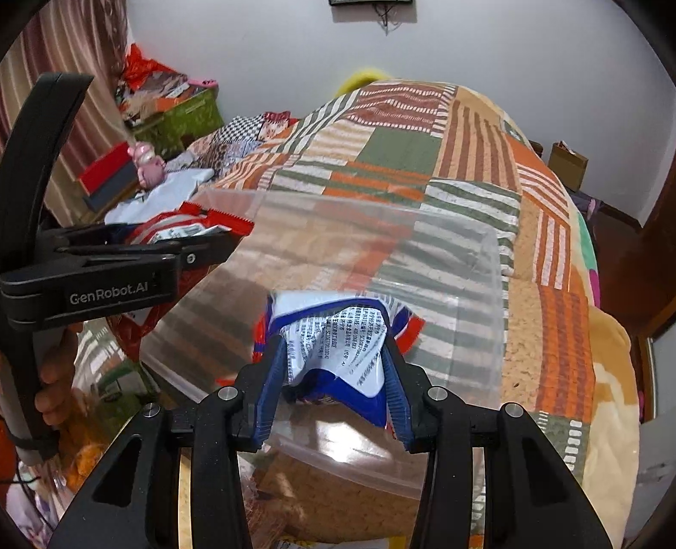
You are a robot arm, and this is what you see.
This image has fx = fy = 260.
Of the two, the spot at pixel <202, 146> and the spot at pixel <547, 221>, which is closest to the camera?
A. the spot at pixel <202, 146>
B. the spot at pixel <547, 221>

B

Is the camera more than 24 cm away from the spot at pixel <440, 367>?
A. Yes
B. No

B

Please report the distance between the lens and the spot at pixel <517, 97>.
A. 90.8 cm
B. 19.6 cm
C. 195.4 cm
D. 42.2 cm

A

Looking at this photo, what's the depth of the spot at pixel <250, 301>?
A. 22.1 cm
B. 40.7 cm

A

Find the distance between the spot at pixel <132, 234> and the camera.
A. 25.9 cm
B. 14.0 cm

B

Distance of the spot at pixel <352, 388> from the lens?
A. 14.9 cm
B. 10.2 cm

B

